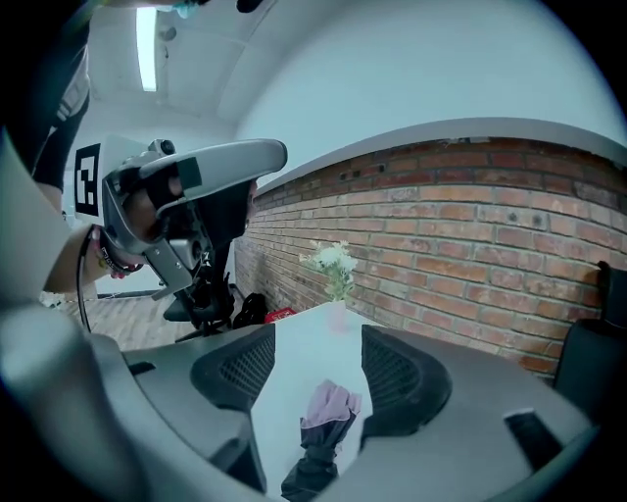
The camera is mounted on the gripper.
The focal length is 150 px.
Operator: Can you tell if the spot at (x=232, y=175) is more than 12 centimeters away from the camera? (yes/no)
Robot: No.
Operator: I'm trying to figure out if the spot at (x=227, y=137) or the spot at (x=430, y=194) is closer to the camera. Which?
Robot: The spot at (x=430, y=194).
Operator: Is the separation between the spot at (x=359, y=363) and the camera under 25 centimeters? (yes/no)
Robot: No.
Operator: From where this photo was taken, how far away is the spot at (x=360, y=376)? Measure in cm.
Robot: ~31.4 centimeters.
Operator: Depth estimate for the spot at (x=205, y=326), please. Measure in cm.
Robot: ~119.8 centimeters.
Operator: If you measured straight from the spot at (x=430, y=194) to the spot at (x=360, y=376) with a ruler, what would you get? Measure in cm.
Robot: ~58.8 centimeters.
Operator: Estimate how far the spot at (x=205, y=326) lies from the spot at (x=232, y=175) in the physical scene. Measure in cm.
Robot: ~173.5 centimeters.
